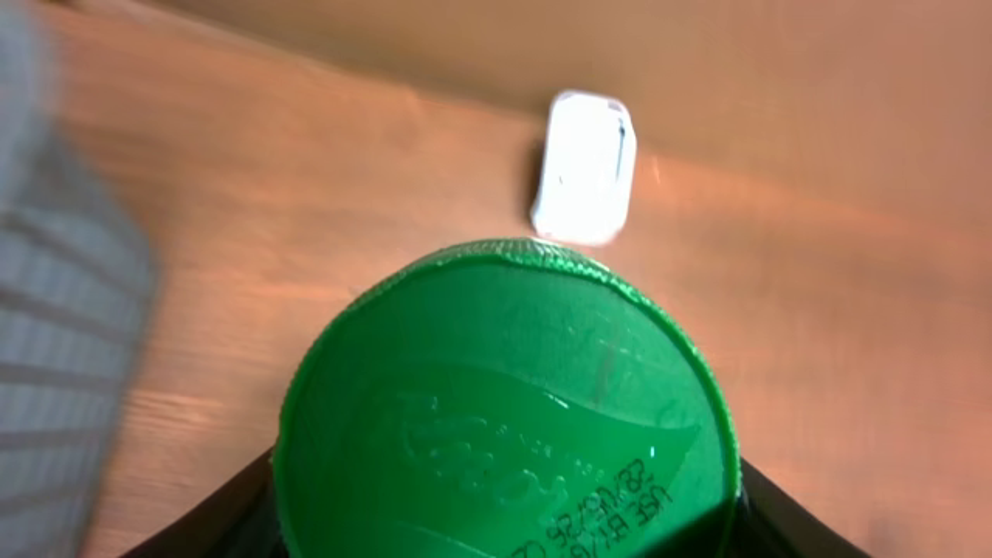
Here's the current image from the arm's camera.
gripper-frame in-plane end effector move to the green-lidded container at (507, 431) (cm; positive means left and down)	(-0.2, -2.4)
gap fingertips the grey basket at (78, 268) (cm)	35.5
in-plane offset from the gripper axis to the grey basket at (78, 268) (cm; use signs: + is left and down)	(27.1, 6.3)
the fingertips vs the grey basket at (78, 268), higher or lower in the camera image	lower
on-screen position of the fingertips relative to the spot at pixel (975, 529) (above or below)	above
